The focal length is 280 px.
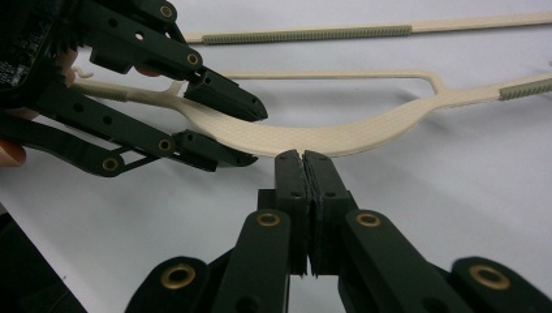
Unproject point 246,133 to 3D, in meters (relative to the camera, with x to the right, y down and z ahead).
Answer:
(-0.012, -0.009, 0.115)

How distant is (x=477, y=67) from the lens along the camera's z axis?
0.582 feet

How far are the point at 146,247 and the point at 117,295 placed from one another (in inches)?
1.05

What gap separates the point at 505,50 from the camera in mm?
180

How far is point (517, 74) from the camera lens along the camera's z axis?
0.17 m

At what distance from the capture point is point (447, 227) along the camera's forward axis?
0.466ft

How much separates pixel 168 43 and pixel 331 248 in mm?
108

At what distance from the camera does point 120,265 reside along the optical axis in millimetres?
153

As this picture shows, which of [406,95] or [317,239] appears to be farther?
[406,95]

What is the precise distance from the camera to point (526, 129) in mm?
157

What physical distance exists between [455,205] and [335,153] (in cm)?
8.5

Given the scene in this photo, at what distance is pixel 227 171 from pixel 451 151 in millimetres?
128

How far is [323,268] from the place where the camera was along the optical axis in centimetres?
7.6

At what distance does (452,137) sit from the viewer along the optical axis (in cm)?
16.1

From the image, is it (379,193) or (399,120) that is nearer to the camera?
(399,120)

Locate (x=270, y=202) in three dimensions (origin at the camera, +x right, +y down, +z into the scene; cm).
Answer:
(-0.2, 1.3, 8.2)

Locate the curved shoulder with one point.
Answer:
(306, 140)

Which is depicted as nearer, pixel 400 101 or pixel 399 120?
pixel 399 120
